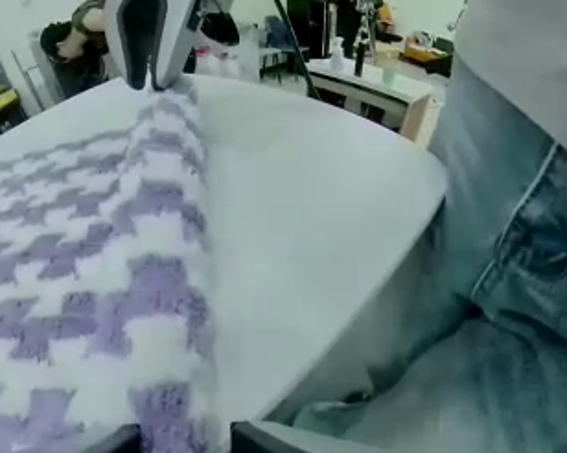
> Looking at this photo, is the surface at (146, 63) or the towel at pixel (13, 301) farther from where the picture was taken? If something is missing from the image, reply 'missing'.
surface at (146, 63)
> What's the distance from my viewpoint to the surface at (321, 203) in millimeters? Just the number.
209
